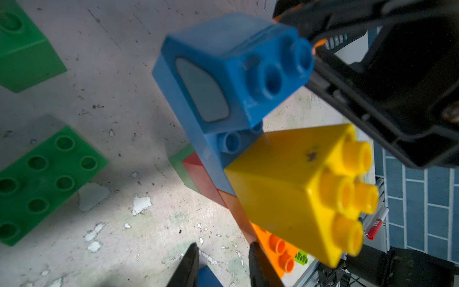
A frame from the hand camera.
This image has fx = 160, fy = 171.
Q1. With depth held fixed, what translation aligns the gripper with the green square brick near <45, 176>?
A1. 105 mm to the left, 34 mm up

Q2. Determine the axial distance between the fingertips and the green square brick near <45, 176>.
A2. Approximately 17 mm

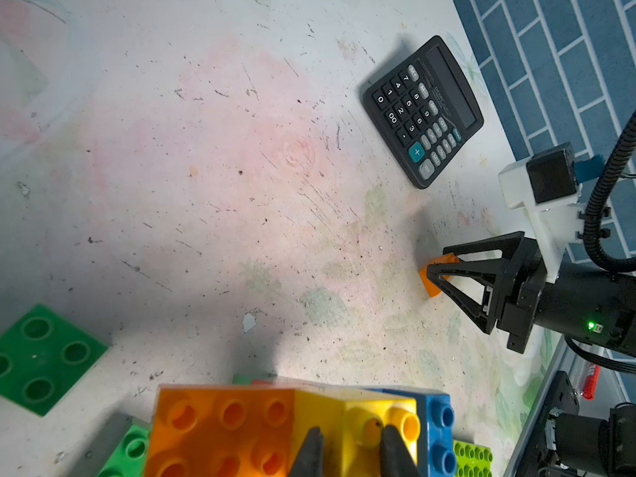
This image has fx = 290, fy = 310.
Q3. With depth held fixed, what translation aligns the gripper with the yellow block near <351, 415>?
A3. 0 mm to the left, 14 mm up

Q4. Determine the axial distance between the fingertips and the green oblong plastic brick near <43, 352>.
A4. Approximately 31 mm

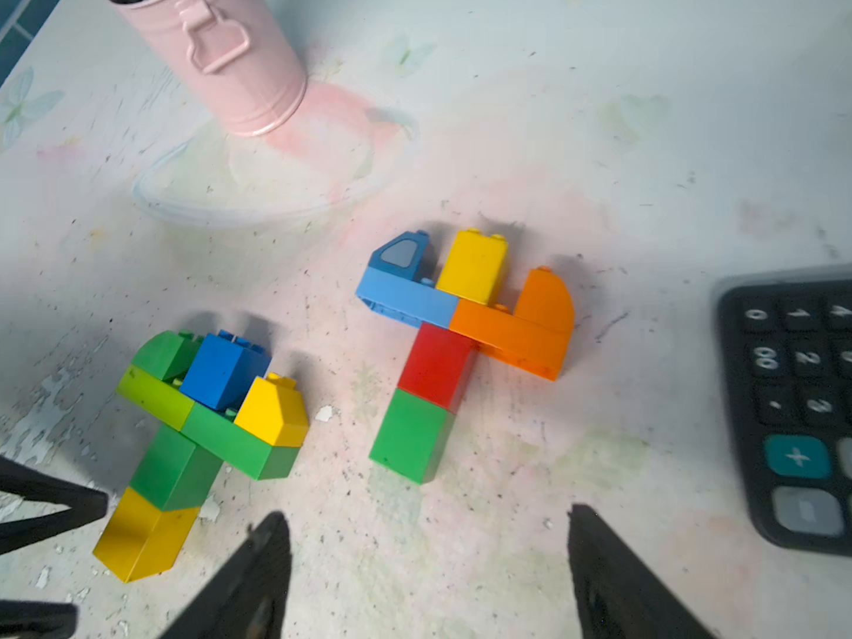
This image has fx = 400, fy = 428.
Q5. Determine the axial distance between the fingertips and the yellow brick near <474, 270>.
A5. Approximately 160 mm

